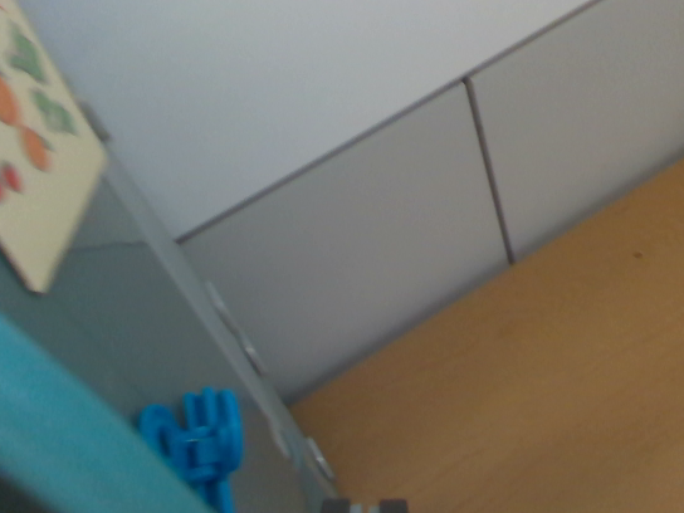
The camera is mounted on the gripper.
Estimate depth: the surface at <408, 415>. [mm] approx. 576 millimeters
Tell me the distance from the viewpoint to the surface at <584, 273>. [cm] approx. 61.0 centimeters
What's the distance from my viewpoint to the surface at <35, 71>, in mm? approx. 232 millimeters
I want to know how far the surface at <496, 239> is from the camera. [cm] approx. 61.1 centimeters
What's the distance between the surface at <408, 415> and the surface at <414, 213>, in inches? approx. 6.0 inches
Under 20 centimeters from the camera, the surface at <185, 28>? no
